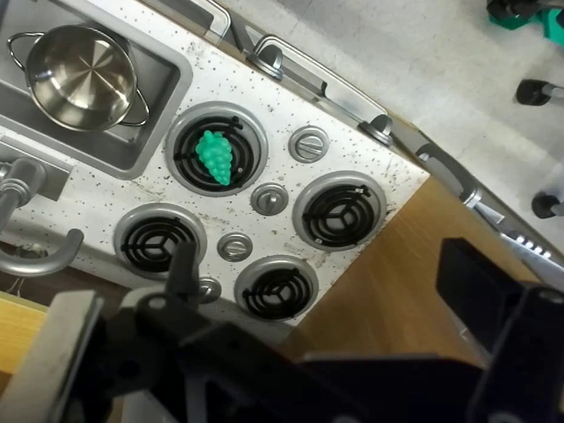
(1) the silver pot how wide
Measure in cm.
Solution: 12.7 cm
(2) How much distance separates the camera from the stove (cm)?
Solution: 62.4 cm
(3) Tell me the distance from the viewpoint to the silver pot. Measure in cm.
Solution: 55.9 cm
